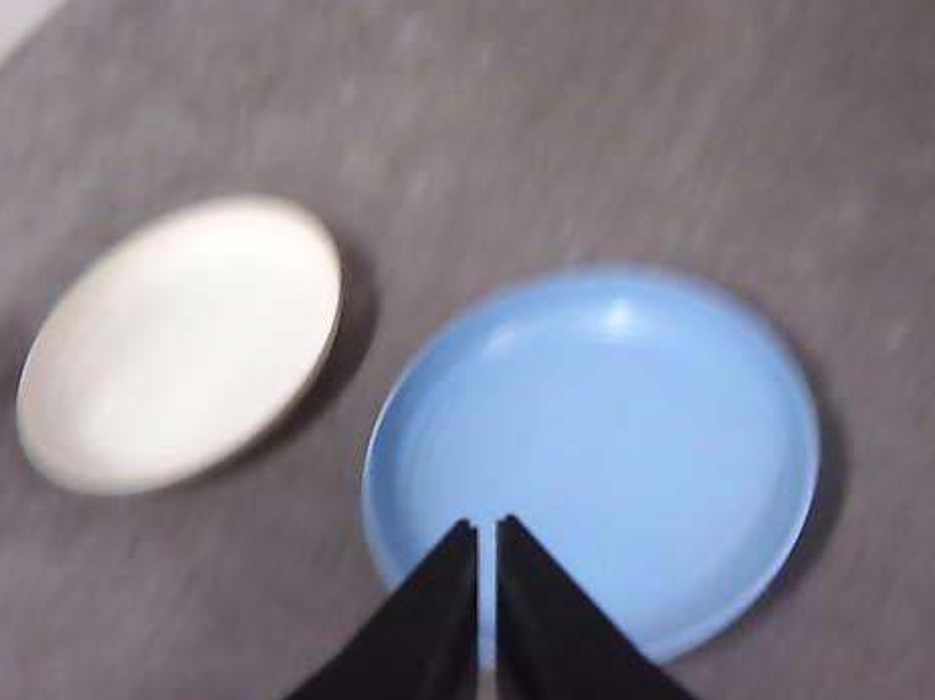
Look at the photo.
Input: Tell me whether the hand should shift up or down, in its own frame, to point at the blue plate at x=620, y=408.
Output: down
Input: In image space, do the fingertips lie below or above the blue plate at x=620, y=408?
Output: below
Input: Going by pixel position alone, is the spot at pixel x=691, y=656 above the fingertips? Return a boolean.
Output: false
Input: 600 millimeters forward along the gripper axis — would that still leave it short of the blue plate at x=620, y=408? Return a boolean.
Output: false
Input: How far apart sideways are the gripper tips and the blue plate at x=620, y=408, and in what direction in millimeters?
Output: right 65
